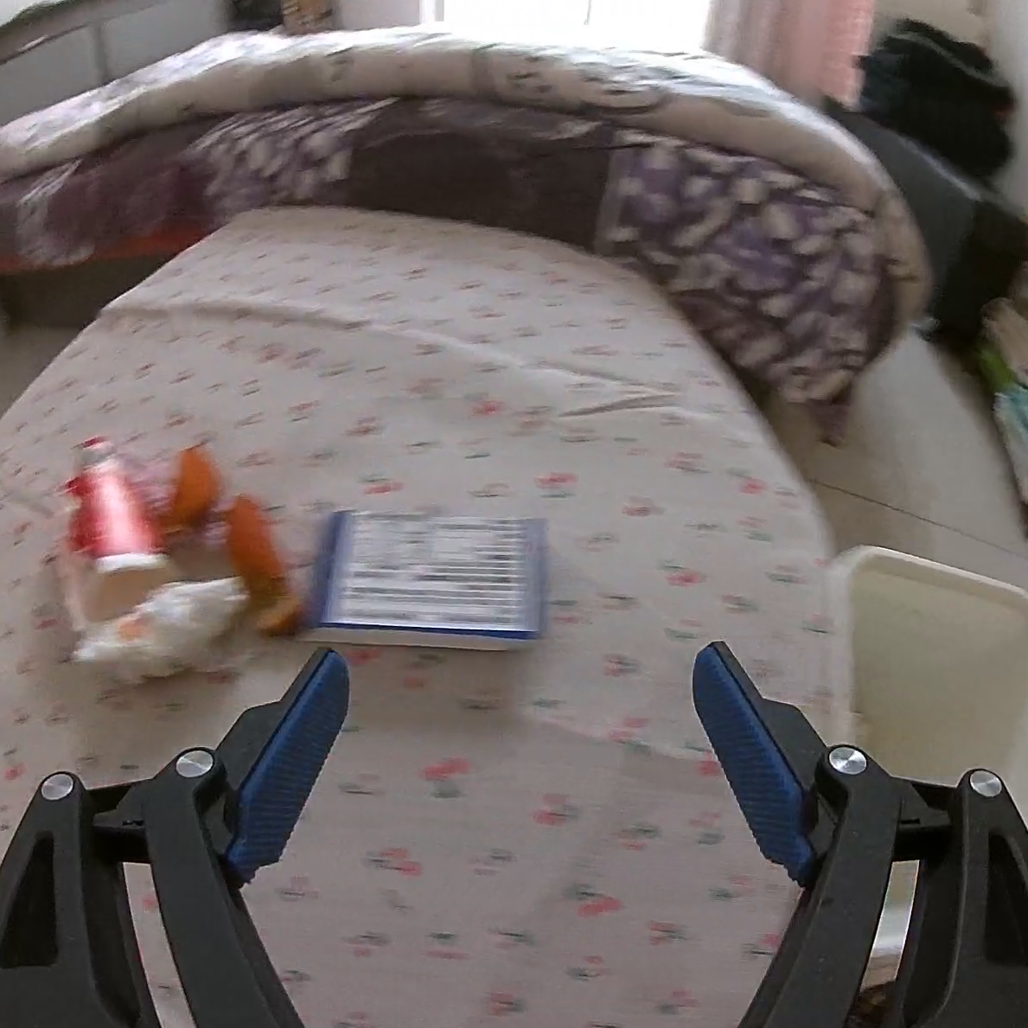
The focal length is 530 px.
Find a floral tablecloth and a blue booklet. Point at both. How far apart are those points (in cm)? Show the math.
Floral tablecloth: pixel (446, 395), depth: about 29.3 cm
Blue booklet: pixel (437, 581), depth: about 21.3 cm
Difference across the image: about 9.5 cm
Depth difference = 29.3 - 21.3 = 8.0 cm
Total distance = sqrt(difference across the image^2 + depth difference^2) = sqrt(9.5^2 + 8.0^2) = 12.4 cm
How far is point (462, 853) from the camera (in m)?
0.170
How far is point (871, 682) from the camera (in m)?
0.299
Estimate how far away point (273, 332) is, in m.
0.319
